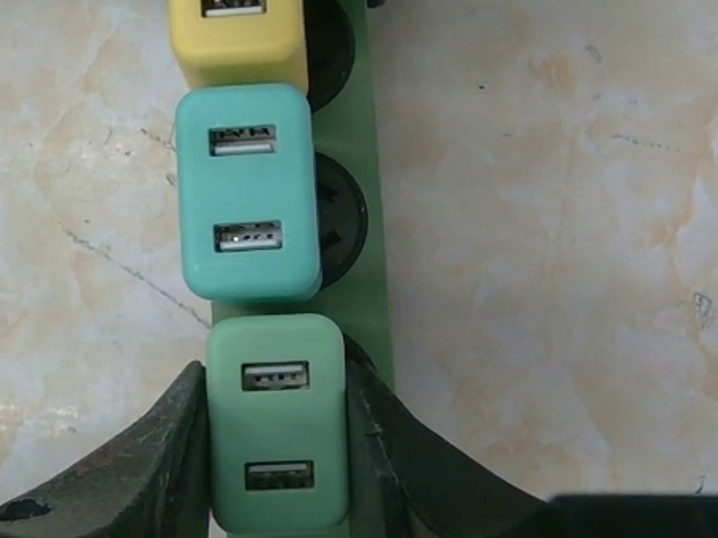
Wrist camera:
Determine the physical width of the teal plug at x=242, y=124. (Unit: m) Just the number.
0.024

Before I go further, how long is the teal plug at x=242, y=124? (Unit: m) Just the number.
0.040

distance from camera to the teal plug at x=242, y=124? (Unit: m) Just the number.
0.126

